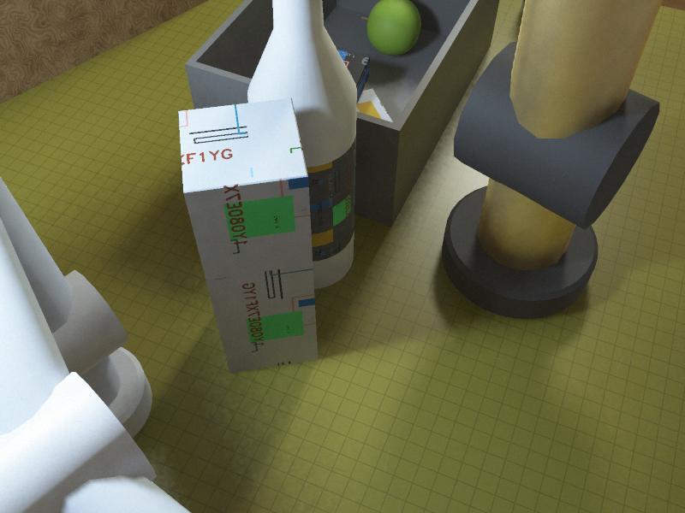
**Let me know the depth of the point at x=137, y=4. Use millimeters.**
820

**What distance separates the box near x=253, y=229 from the point at x=6, y=442, in millimeters?**
196

**Looking at this photo, what's the depth of the box near x=253, y=229, in millimeters?**
443

**Between the point at x=413, y=59 and the point at x=468, y=481, which is at greater depth?**
point at x=413, y=59

